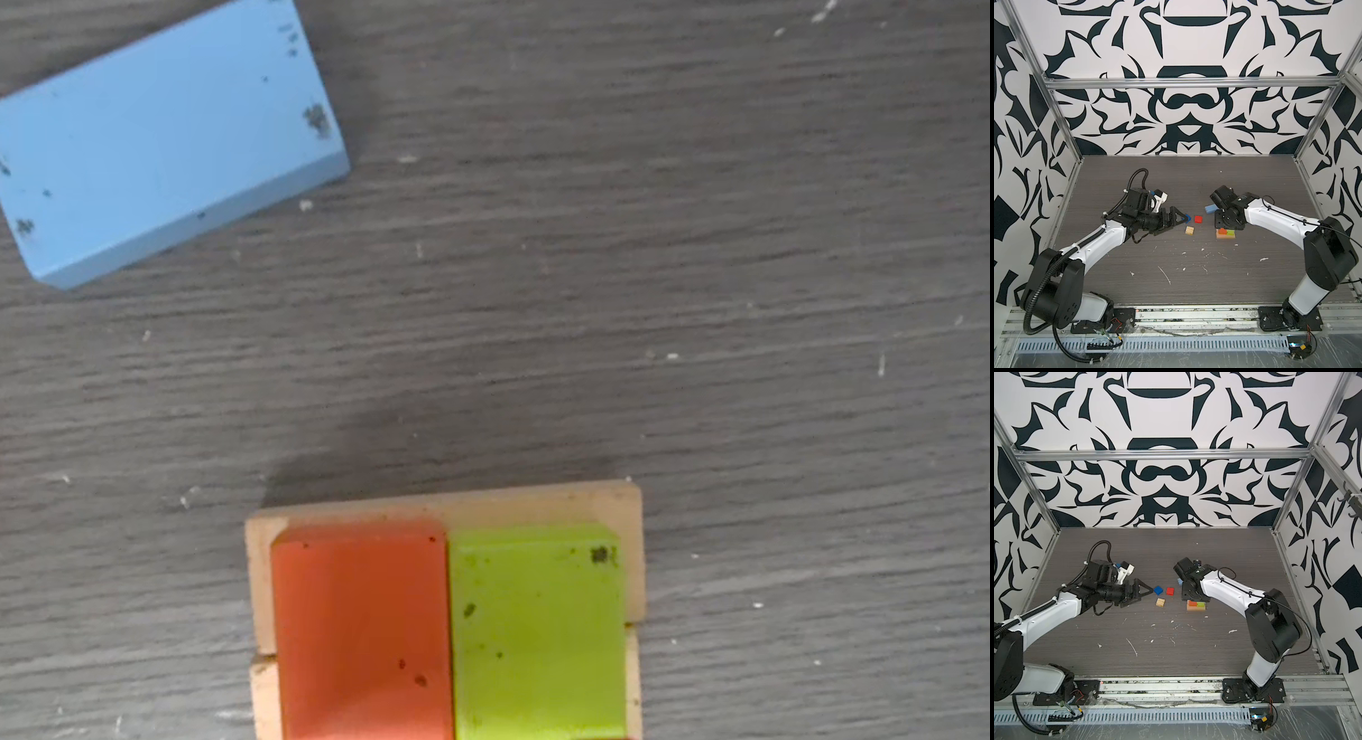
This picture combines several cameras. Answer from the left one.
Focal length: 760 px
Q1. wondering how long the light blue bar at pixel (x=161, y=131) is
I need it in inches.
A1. Somewhere around 2.4 inches.

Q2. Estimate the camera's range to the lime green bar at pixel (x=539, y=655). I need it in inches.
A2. 5.0 inches or so.

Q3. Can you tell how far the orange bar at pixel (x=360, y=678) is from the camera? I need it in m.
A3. Maybe 0.126 meters.

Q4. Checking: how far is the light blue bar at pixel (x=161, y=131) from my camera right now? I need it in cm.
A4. The depth is 13.1 centimeters.

